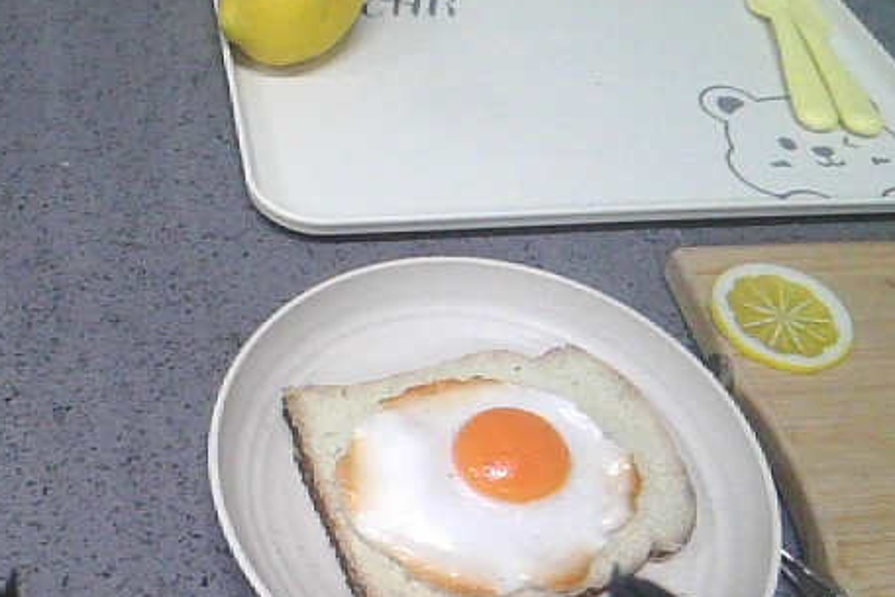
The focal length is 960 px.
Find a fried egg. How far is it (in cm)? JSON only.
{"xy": [481, 482], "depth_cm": 33.1}
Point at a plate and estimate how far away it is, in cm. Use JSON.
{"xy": [389, 317], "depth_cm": 39.5}
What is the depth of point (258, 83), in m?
0.50
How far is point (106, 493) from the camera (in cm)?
34.5
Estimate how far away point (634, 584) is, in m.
0.10
